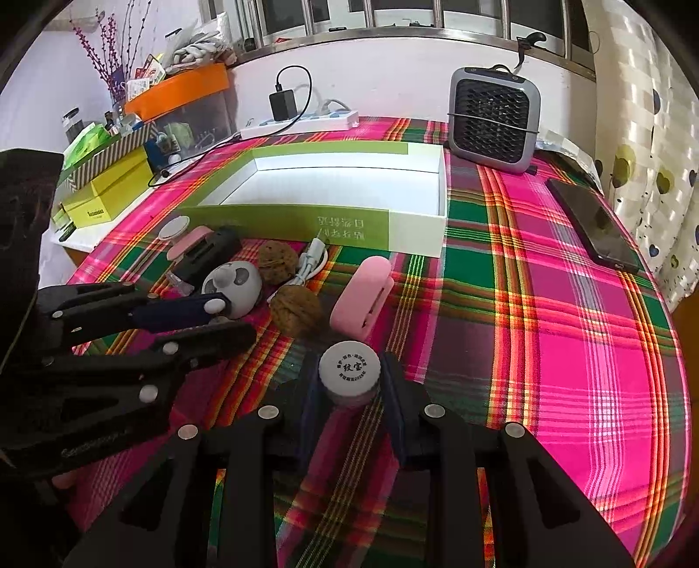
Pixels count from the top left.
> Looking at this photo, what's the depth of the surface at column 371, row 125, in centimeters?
45.0 cm
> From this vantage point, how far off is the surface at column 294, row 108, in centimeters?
46.9 cm
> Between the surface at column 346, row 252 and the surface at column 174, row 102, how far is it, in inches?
22.0 in
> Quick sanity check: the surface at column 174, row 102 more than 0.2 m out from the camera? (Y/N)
Y
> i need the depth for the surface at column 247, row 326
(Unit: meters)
0.131 m
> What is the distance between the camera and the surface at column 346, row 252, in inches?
7.7 in
